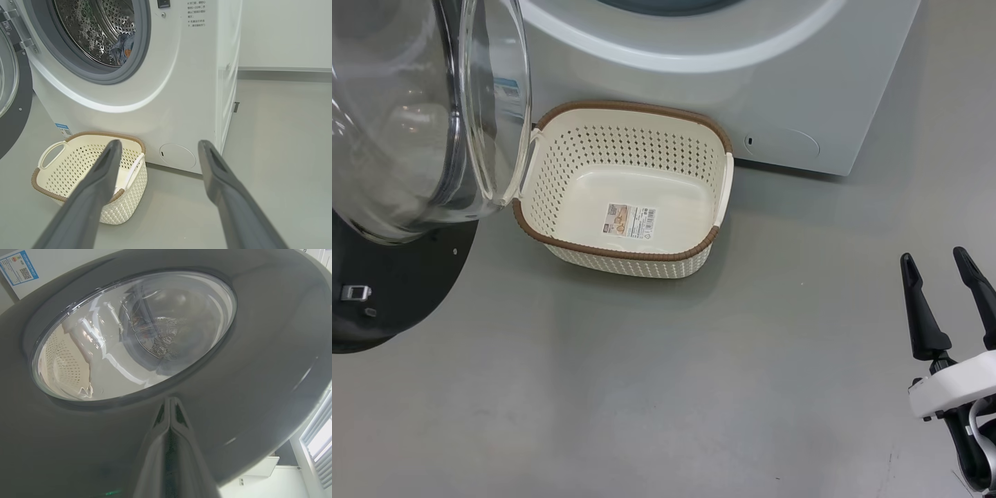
For the log: distance between the basket at x=120, y=212 and the machine at x=176, y=84?
A) 8.1 in B) 21.6 in C) 13.2 in
Answer: C
What depth does the camera see pixel x=107, y=92 at?
A) 21.0 in B) 32.7 in
Answer: A
The machine at x=176, y=84 — depth?
A) 16.8 in B) 8.8 in
Answer: A
What's the camera depth reading for the basket at x=120, y=212?
A) 18.2 in B) 3.5 in C) 6.0 in D) 10.5 in
Answer: A
what is distance of pixel x=64, y=171 to the camera
A) 41.2 in B) 23.4 in
Answer: B
Tell me the depth offset from pixel x=179, y=168 to the blue label sticker at x=63, y=129.
A) 3.7 in B) 2.1 in
Answer: A
does the camera sit more than 10 in from pixel x=96, y=127
A) Yes B) No
Answer: A
What's the camera depth reading for pixel x=145, y=227?
A) 6.5 in B) 19.3 in C) 3.7 in D) 11.2 in
Answer: B
